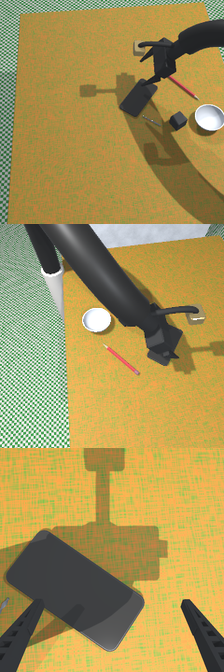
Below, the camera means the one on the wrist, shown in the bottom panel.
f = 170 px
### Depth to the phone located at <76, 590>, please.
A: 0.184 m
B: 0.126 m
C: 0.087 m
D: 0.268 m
A: 0.184 m

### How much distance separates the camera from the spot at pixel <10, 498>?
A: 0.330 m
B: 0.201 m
B: 0.201 m

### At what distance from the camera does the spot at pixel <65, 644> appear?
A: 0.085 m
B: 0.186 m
B: 0.186 m

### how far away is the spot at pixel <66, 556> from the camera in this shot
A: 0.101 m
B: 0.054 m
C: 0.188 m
C: 0.188 m

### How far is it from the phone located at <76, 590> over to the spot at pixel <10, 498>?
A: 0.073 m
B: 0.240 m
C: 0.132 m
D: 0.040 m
C: 0.132 m

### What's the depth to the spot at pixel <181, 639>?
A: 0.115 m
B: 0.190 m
B: 0.190 m

